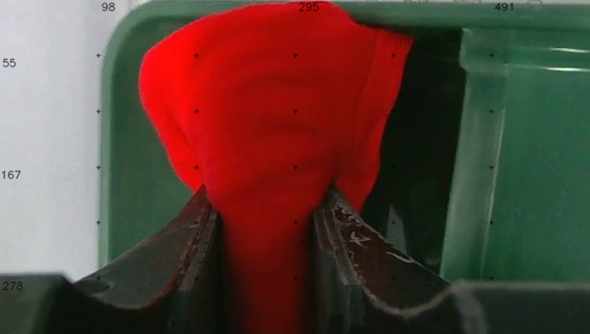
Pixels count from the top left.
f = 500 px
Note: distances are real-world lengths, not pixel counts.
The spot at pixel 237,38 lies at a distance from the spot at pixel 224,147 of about 26 mm.
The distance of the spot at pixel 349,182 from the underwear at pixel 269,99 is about 32 mm.
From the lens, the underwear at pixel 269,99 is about 115 mm away.
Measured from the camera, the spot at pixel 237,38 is 117 mm away.
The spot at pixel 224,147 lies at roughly 114 mm from the camera.
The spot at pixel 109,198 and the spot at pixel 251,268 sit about 84 mm from each other.
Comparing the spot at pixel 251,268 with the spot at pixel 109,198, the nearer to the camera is the spot at pixel 251,268.
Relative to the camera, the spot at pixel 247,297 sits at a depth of 113 mm.
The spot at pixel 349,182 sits 131 mm from the camera.
